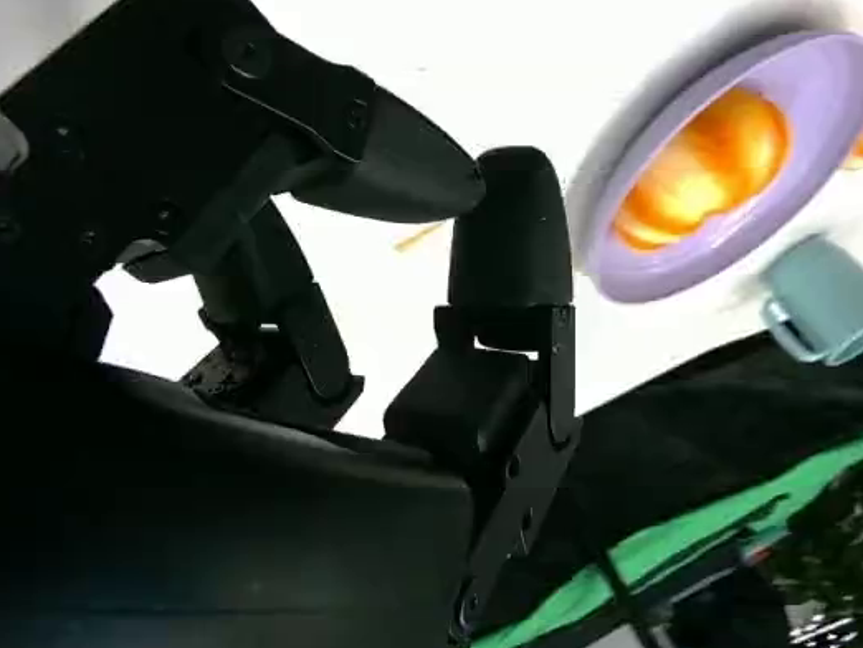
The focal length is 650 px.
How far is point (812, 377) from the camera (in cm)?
109.8
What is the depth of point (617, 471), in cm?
98.4
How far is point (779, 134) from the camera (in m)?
0.333
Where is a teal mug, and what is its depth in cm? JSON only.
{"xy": [829, 311], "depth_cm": 53.9}
